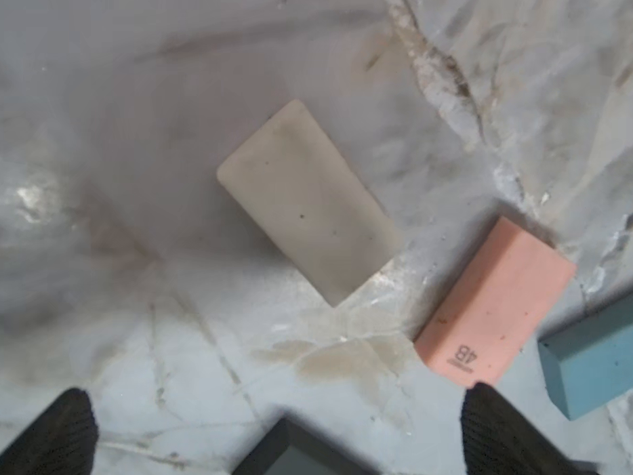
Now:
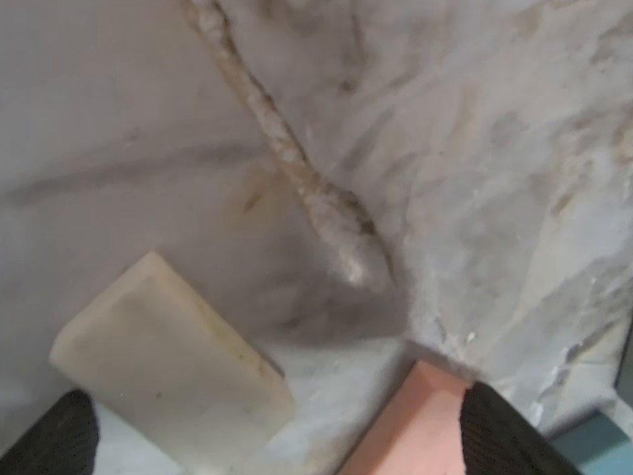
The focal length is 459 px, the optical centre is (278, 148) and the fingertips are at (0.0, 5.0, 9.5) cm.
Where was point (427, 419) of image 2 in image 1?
[511, 259]
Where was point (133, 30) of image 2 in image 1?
out of view
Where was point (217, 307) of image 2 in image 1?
[342, 153]
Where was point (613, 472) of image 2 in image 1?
out of view
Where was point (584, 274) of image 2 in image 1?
out of view
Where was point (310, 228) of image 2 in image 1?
[417, 88]
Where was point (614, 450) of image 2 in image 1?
out of view
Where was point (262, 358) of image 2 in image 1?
[376, 202]
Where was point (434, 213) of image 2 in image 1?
[517, 80]
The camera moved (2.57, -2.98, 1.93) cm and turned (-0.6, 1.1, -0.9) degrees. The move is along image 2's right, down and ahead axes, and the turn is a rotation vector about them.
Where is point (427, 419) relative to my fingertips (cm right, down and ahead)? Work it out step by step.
In image 1: (511, 259)
Lens distortion: small
With the camera's turn undone = (511, 259) rotated by (0.6, -1.1, 0.9) degrees = (498, 256)
Disparity in y = 256 - 419 = -163 px
Pixels from centre = 256 - 148 = 108 px
Depth = (focal length * move down - pixels from centre * move ahead) / disparity = (459 * (-2.98) - 108 * 1.93) / (-163) = (-1367.82 - 208.44) / (-163) = -1576.26 / (-163) = 9.7 cm
Right of the camera: about 3.1 cm
Down from the camera: about 5.3 cm
Offset = (right, down, depth) - fingertips = (3.1, 5.3, 9.7) - (0.0, 5.0, 9.5) = (3.1, 0.3, 0.2) cm
Between the fingers? maybe
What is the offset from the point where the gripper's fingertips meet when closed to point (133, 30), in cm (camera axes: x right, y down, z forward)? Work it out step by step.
In image 1: out of view, so can't triangulate
Depth: about 7.7 cm
Right of the camera: about -2.4 cm
Down from the camera: about -1.8 cm
Offset = (right, down, depth) - fingertips = (-2.4, -1.8, 7.7) - (0.0, 5.0, 9.5) = (-2.4, -6.8, -1.8) cm
Between the fingers? no
